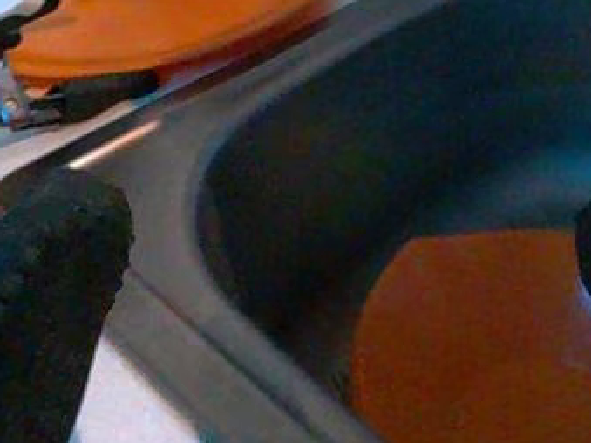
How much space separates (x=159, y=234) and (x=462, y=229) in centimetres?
25.3

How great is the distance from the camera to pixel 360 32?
0.385 metres

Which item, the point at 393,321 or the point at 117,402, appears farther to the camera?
the point at 393,321

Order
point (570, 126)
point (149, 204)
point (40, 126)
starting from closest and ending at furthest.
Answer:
point (149, 204) → point (40, 126) → point (570, 126)

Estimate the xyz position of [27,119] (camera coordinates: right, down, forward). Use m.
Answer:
(-0.128, -0.049, 0.333)

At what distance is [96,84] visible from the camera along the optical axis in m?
0.349

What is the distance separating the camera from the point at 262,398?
0.202 meters

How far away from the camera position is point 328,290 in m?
0.413

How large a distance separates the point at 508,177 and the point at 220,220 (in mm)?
243

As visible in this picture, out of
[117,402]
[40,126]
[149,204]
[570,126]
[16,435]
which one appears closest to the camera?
[16,435]

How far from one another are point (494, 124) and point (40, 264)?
16.63 inches

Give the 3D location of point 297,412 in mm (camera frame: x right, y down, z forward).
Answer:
(1, 51, 197)

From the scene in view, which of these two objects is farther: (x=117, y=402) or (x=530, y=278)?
(x=530, y=278)

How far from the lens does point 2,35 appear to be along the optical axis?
0.949 feet

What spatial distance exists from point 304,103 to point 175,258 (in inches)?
5.39

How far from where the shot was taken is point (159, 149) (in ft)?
1.038

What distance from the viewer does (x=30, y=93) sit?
1.171 feet

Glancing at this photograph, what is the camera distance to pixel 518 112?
46.1 cm

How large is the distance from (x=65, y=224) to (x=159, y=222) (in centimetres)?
19.7

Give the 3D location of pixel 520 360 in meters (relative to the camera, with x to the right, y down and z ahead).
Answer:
(0.118, 0.072, 0.376)

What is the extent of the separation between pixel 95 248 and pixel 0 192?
240mm

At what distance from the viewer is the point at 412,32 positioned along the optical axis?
1.310ft
